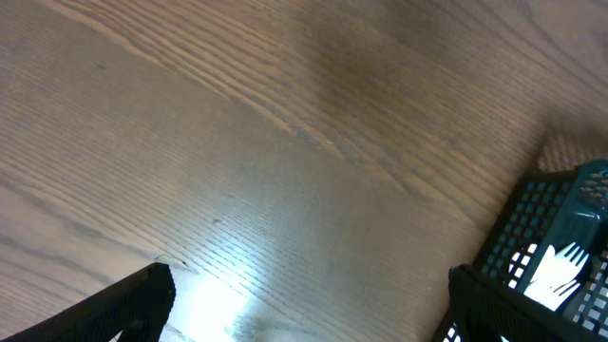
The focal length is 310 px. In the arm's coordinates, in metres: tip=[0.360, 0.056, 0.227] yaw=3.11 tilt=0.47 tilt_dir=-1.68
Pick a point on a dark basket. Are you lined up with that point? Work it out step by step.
Dark basket: pixel (554, 213)
Going straight down, the gripper lands at: (296, 205)
Gap right in the picture ~ 0.221 m
Gap up in the picture ~ 0.003 m
Picture right, in the arm's axes = (cos(yaw), sin(yaw)) = (cos(3.11), sin(3.11)) = (-1.000, 0.032)
Picture up, in the arm's axes = (-sin(yaw), cos(yaw)) = (-0.032, -1.000)
Move = gap right * picture right + gap up * picture up = 0.221 * (-1.000, 0.032) + 0.003 * (-0.032, -1.000) = (-0.221, 0.004) m
New position = tip + move = (0.360, 0.056) + (-0.221, 0.004) = (0.139, 0.060) m
Length of the move = sqrt((-0.221)**2 + 0.004**2) = 0.221 m
Lined up (within 0.02 m)? 0.221 >= 0.02, so no
